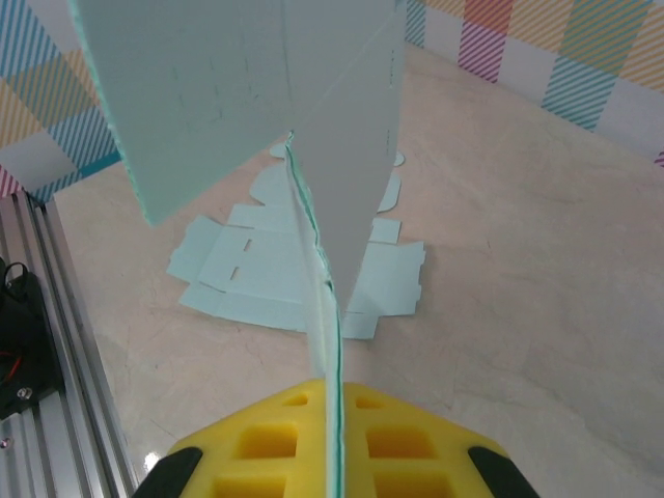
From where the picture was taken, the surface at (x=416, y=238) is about 51 centimeters away.
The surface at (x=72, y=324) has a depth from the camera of 50 centimeters.
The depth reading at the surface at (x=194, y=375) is 44 centimeters.
